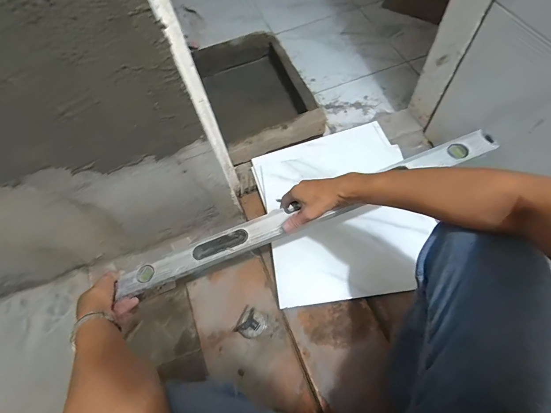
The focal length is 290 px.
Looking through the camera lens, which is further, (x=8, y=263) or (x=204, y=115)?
(x=8, y=263)

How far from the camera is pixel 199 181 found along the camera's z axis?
625mm

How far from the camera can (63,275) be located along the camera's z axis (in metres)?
0.76

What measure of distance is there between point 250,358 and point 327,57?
3.300 feet

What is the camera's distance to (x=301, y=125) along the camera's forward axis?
2.705ft

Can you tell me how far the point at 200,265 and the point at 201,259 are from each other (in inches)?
0.47

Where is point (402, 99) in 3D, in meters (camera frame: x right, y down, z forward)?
(0.418, -0.351, 0.956)

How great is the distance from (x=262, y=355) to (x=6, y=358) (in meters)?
0.62

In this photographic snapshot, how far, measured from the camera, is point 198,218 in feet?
2.48

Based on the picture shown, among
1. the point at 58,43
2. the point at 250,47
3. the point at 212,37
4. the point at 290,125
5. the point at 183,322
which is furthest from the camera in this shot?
the point at 212,37

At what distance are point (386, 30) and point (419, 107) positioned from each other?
0.46 metres

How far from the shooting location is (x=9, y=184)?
47.6cm

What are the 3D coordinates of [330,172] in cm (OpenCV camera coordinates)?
(14.7, -9.2, 78.4)

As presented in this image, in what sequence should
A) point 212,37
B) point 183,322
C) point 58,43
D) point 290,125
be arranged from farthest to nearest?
1. point 212,37
2. point 290,125
3. point 183,322
4. point 58,43

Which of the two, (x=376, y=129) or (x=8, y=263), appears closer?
(x=8, y=263)

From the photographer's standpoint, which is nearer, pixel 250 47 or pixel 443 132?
pixel 443 132

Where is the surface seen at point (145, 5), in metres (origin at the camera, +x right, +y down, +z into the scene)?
(-0.147, -0.229, 0.331)

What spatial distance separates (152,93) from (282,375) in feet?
1.96

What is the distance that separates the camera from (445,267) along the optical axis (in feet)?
1.29

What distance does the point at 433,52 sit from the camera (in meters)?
0.71

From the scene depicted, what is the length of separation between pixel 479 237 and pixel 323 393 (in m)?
0.45

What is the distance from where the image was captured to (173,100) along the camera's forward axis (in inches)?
17.62

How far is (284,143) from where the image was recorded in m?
0.85
